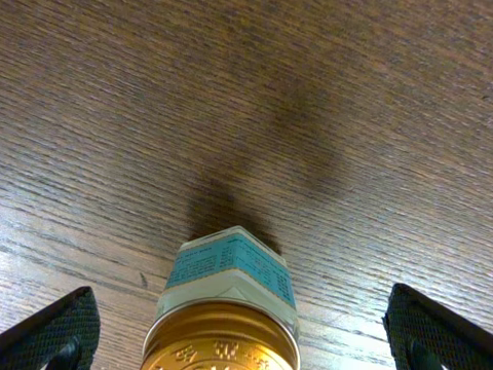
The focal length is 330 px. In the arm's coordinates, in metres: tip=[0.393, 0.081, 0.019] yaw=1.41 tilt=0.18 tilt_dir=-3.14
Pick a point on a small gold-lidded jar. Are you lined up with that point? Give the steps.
Small gold-lidded jar: at (223, 334)
Where the gripper would land: (242, 303)
Offset right in the picture: about -0.003 m
Offset up in the picture: about 0.008 m (measured parallel to the ground, though from here the point appears below the landing spot)
Picture right, in the arm's axes = (cos(yaw), sin(yaw)) = (cos(1.41), sin(1.41)) = (0.160, 0.987)
Picture up, in the arm's axes = (-sin(yaw), cos(yaw)) = (-0.987, 0.160)
Move = offset right * picture right + offset up * picture up = -0.003 * (0.160, 0.987) + 0.008 * (-0.987, 0.160) = (-0.008, -0.002) m
New position = tip + move = (0.393, 0.081) + (-0.008, -0.002) = (0.385, 0.079) m
Distance to move = sqrt((-0.008)^2 + (-0.002)^2) = 0.008 m
Lined up (within 0.02 m)? 0.008 < 0.02, so yes
